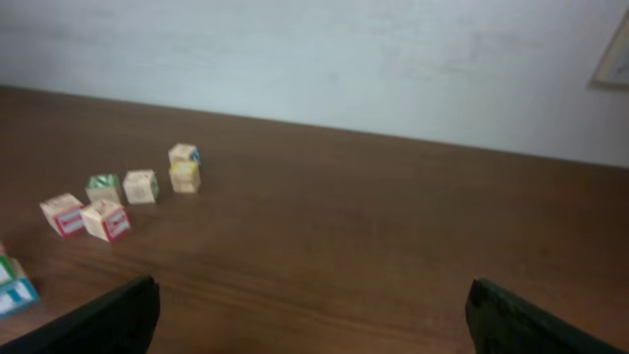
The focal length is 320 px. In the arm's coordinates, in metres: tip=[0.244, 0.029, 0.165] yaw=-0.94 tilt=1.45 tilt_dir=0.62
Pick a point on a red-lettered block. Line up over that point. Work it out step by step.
Red-lettered block: at (62, 206)
Where the gripper would land: below the picture
Error right in the picture ≈ -0.262 m
Error up in the picture ≈ 0.209 m
Picture right, in the arm's axes = (cos(yaw), sin(yaw)) = (cos(-0.94), sin(-0.94)) = (0.590, -0.808)
Picture up, in the arm's axes = (-sin(yaw), cos(yaw)) = (0.808, 0.590)
Move = error right · picture right + error up · picture up = -0.262 · (0.590, -0.808) + 0.209 · (0.808, 0.590) = (0.014, 0.335) m
Goal = tip + move = (0.244, 0.029) + (0.014, 0.335) = (0.258, 0.364) m
Distance to move = √(0.014² + 0.335²) = 0.335 m
Already lined up (within 0.02 m)? 0.335 ≥ 0.02, so no
